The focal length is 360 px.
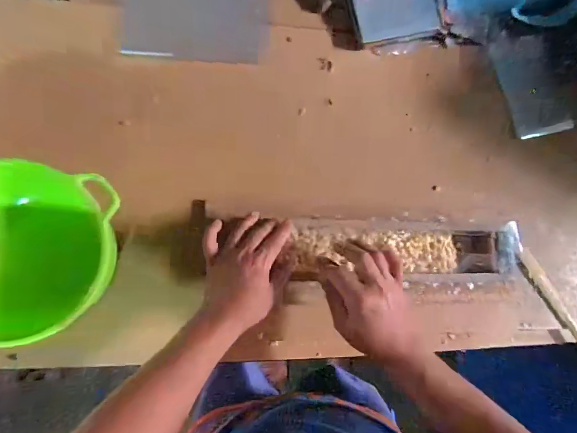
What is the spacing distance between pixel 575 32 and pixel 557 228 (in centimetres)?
33.6

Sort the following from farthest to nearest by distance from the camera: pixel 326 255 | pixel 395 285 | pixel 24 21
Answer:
pixel 24 21 → pixel 326 255 → pixel 395 285

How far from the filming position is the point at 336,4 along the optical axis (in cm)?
61.9

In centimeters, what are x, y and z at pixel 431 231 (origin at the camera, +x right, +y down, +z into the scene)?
(21.8, 2.4, 52.2)

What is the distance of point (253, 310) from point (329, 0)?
522mm

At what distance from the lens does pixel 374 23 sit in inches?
23.90

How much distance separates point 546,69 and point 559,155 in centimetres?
15.4

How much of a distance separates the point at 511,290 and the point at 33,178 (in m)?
0.697

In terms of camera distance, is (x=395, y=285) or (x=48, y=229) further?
(x=48, y=229)

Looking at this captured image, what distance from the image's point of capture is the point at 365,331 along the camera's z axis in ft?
1.323

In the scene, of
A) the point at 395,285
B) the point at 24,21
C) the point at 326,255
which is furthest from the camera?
the point at 24,21

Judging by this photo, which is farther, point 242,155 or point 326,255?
point 242,155

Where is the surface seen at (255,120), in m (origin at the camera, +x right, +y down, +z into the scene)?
(-0.056, -0.172, 0.678)

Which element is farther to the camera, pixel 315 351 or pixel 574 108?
pixel 574 108

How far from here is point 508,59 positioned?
62.9 centimetres

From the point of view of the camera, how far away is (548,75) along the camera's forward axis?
61.9cm

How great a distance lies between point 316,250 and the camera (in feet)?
1.656

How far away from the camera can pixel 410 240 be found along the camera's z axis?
51.6 centimetres

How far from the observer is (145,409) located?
34.9 cm

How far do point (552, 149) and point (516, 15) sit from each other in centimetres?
23.4

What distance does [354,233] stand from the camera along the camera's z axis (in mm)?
509

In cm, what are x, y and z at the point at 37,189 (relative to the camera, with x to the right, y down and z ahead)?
(-30.9, -3.1, 48.5)

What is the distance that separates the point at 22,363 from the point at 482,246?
2.243 ft
